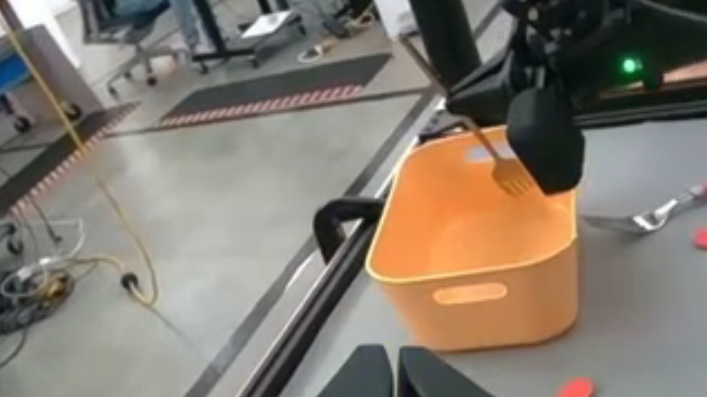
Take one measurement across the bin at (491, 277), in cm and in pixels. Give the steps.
Physical size ≈ 16.5 cm
Opposite edges: (372, 246), (575, 239)
Apparent size = sqrt((575 - 372)^2 + (246 - 239)^2) = 203 px
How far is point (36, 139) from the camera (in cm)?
500.6
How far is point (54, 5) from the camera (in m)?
5.111
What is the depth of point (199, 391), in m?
2.061
